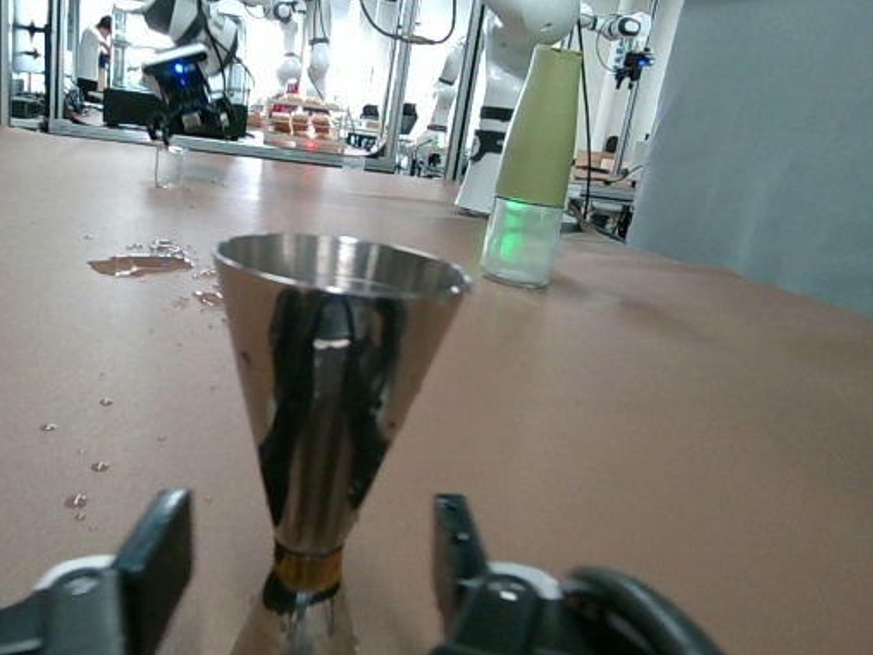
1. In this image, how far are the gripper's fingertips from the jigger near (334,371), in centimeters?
About 6.2 centimeters.
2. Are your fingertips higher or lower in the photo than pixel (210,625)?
Higher.
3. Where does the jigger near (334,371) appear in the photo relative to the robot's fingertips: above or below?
Above.
